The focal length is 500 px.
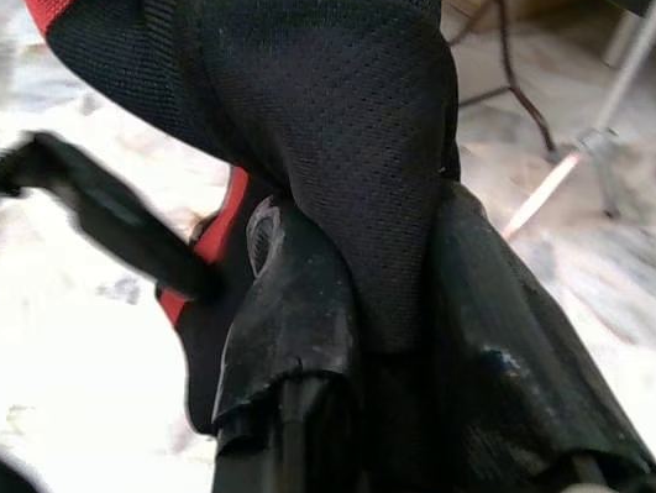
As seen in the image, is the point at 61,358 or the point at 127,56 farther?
the point at 61,358

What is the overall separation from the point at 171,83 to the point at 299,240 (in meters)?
0.04

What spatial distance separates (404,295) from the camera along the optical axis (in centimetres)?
6.5

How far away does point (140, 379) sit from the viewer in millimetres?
928

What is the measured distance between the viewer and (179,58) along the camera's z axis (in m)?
0.08

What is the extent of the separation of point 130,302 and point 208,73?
1018 mm

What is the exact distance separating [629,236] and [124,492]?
111.0 centimetres

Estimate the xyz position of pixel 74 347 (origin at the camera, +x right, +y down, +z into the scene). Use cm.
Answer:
(-48.3, 19.3, 95.5)

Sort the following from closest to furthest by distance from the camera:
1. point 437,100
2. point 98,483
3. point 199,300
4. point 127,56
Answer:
point 437,100, point 127,56, point 199,300, point 98,483

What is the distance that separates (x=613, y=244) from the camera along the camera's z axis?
1.08m

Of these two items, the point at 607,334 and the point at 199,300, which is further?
the point at 607,334

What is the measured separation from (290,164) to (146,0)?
0.04m

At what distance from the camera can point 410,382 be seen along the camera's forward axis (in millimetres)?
64

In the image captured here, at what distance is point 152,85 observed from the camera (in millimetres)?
84

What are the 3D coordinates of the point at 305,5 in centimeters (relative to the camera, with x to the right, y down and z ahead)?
(-0.3, -2.9, 6.1)

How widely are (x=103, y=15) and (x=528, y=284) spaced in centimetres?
8.3

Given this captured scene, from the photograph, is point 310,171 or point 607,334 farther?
point 607,334

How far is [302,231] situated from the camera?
6.5 cm

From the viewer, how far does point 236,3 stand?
0.222 ft

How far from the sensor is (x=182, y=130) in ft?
0.29

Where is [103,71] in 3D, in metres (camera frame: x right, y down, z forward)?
(-0.041, -0.032, 0.090)

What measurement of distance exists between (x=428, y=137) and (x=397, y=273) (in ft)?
0.06

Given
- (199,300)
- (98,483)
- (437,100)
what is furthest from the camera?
(98,483)
